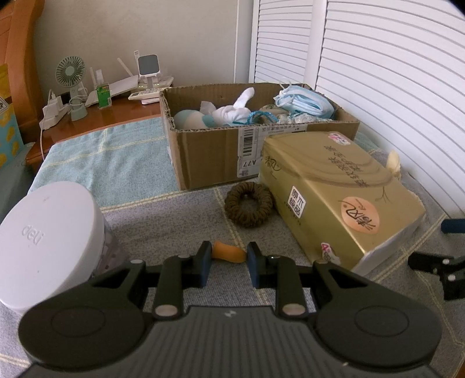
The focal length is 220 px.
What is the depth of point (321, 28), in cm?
35.4
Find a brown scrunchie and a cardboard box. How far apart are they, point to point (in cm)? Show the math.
Brown scrunchie: at (259, 192), depth ≈ 19.7 cm
Cardboard box: at (344, 208), depth ≈ 12.3 cm
Gap in the image plane ≈ 4.7 cm
Depth gap = 19.7 - 12.3 = 7.4 cm
Distance = sqrt(gap in the image plane^2 + depth gap^2) = sqrt(4.7^2 + 7.4^2) = 8.8 cm
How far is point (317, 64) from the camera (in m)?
0.420
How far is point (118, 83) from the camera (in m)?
0.643
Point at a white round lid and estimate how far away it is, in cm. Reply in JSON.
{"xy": [52, 236], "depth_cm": 8.9}
